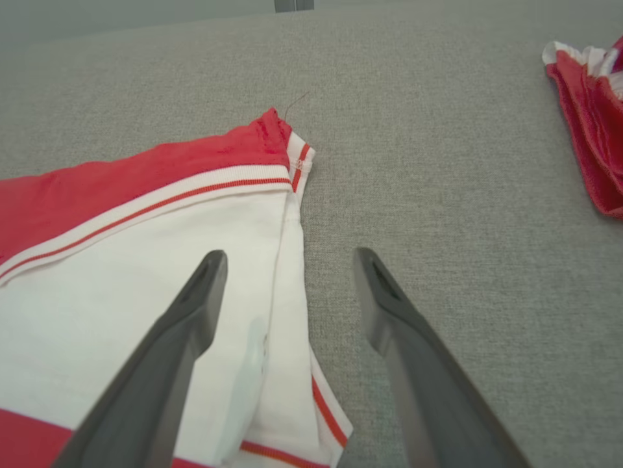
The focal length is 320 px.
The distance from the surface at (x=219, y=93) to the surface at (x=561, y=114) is 233 millimetres.
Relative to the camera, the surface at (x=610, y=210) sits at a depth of 168 millimetres.
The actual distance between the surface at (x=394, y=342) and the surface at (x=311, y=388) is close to 65 millimetres.
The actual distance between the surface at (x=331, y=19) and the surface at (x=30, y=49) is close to 339 millimetres.
